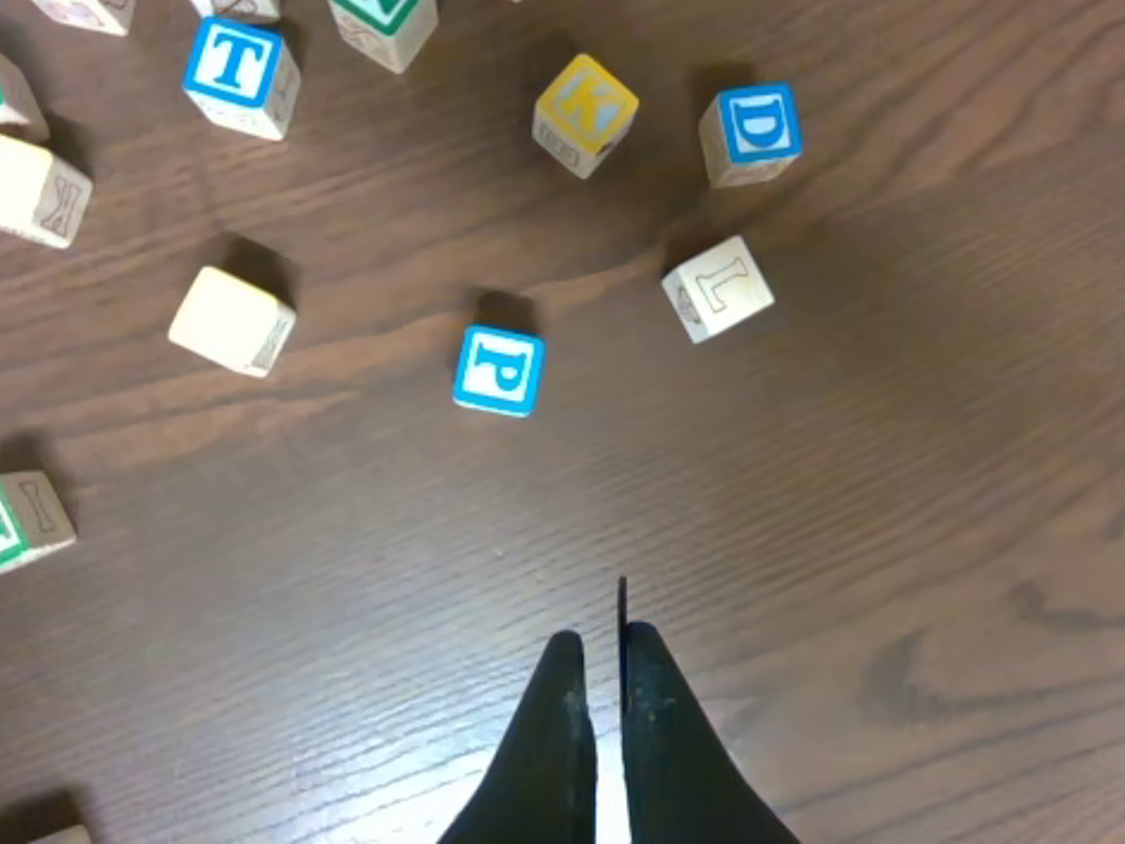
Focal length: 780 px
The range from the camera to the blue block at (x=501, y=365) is 11.6 inches.
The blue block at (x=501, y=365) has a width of 1.2 inches.
